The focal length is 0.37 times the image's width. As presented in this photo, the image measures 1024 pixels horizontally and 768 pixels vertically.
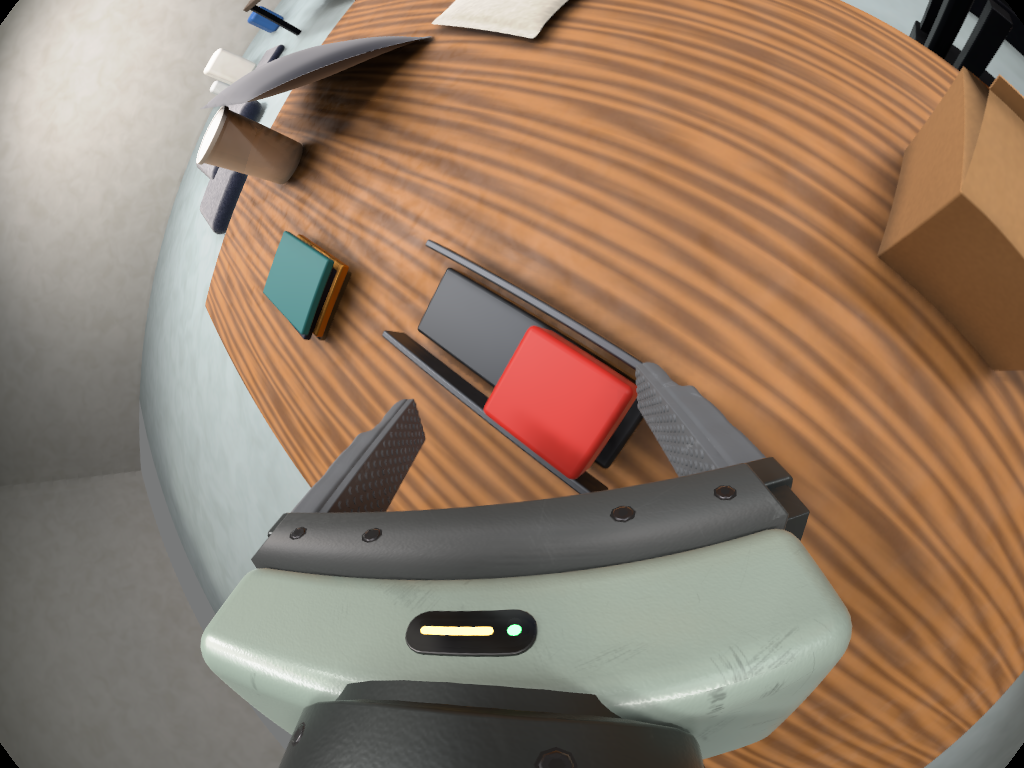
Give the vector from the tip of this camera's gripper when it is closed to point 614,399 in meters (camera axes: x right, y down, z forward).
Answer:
(0.053, -0.001, 0.029)

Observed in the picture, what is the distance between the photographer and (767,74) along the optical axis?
21.0cm

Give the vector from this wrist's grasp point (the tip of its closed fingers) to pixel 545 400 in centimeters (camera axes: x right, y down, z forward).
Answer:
(1.4, 0.0, 4.9)

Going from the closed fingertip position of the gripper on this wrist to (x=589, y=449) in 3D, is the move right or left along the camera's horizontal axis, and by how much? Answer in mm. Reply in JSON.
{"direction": "right", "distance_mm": 40}

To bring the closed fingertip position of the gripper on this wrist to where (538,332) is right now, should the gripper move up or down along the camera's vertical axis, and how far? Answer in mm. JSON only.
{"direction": "up", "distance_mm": 42}

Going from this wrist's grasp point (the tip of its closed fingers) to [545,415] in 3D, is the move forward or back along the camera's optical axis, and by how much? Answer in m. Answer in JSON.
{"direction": "forward", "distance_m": 0.049}

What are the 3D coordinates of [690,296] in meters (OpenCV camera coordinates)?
(0.139, -0.068, 0.266)

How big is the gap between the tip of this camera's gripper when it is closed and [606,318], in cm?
14.7

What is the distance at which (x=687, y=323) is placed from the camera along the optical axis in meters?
0.27

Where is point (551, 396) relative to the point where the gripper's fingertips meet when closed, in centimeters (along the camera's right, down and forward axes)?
(1.7, -0.2, 4.7)

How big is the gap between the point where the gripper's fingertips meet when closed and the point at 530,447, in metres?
0.06

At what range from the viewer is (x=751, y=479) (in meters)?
0.06

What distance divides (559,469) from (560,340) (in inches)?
3.19

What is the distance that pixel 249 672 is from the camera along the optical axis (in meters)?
0.04

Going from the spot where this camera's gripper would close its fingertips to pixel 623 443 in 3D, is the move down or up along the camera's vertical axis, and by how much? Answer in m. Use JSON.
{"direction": "down", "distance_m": 0.034}

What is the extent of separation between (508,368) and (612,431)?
79 millimetres

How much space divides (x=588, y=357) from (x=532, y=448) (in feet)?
0.22

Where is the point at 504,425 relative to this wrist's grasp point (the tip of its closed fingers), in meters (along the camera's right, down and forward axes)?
(-0.012, 0.017, 0.062)

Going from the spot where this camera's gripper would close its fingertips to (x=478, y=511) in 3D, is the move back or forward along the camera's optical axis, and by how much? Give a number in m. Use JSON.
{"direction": "back", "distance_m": 0.112}

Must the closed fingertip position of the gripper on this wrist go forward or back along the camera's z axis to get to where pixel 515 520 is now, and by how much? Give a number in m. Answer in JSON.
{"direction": "back", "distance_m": 0.116}
